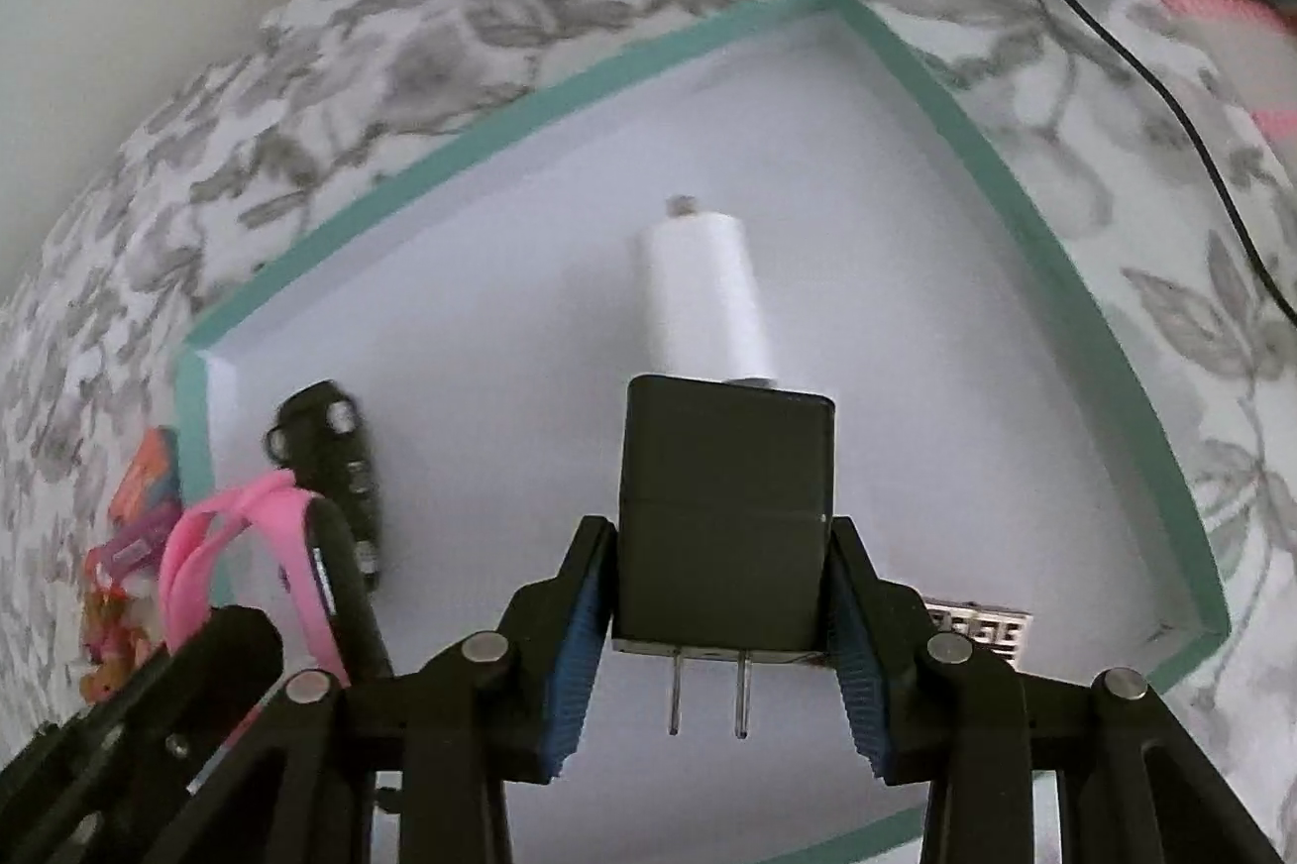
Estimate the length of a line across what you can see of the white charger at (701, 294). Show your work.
True size ≈ 2.6 cm
Edges: (646, 302), (758, 287)
Size in the image = √((758 − 646)² + (302 − 287)²) = 113 px
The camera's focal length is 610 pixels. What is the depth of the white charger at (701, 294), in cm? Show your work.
Distance = focal length × true size / size in the image = 610 × 2.6 / 113 = 14.0 cm
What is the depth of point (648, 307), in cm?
13.8
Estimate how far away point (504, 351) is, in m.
0.188
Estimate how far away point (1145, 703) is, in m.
0.060
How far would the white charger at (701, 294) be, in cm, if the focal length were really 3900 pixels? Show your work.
Distance = focal length × true size / size in the image = 3900 × 2.6 / 113 = 89.7 cm
